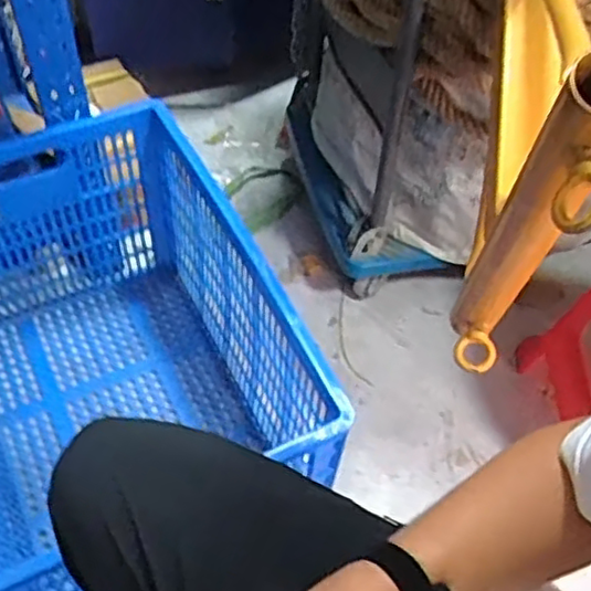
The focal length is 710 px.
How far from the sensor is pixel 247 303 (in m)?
1.078

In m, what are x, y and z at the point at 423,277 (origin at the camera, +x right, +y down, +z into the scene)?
(0.256, -0.034, 1.432)

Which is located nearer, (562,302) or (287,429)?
(287,429)

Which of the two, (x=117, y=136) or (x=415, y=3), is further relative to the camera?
(x=117, y=136)

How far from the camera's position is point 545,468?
0.441 meters

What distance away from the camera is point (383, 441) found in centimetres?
127.2

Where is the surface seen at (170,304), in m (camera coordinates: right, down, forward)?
(-0.248, 0.018, 1.397)

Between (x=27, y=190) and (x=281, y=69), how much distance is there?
2.322 feet

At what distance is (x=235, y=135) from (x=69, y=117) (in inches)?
22.87

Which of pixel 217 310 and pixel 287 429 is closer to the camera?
pixel 287 429

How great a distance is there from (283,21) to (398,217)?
1.834ft

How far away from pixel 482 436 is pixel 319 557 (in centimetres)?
77.4

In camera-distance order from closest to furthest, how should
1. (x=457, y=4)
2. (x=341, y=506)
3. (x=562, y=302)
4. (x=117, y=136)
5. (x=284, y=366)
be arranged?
(x=341, y=506) → (x=457, y=4) → (x=284, y=366) → (x=117, y=136) → (x=562, y=302)

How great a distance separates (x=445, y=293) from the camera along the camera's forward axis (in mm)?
1430

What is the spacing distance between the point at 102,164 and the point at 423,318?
2.175ft

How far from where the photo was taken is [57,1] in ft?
3.221

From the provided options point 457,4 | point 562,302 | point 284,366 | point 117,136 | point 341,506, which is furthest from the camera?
point 562,302

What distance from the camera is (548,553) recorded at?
423 millimetres

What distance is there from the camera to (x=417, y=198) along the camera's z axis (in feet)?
4.041

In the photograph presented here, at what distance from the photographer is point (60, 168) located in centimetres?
117.7

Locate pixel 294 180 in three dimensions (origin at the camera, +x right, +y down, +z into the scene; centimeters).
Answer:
(-0.3, -24.8, 155.7)

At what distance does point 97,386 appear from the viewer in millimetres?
1290

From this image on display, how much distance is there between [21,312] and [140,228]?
11.28 inches
